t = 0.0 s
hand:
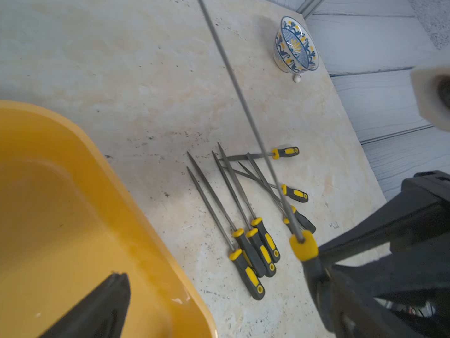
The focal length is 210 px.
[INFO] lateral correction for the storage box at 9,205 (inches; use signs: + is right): -6.5
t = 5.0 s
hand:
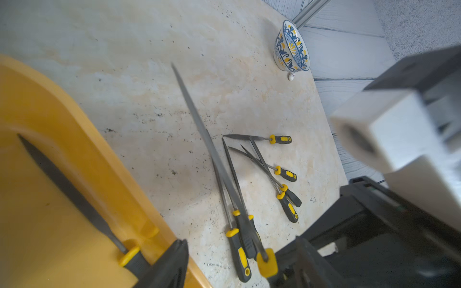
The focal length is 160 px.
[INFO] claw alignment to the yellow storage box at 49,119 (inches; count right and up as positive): [-4.9, +2.2]
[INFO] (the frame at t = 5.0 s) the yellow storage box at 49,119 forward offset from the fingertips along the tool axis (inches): 1.7
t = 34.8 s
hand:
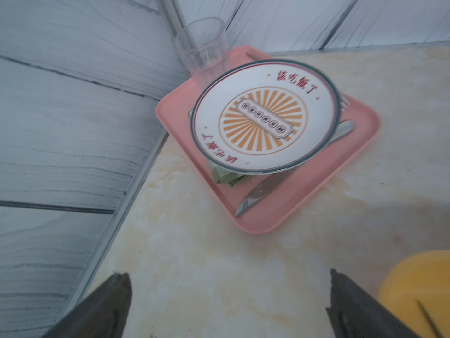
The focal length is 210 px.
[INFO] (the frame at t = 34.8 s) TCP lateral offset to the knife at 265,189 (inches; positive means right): +2.2
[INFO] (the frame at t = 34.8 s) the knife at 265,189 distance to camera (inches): 9.9
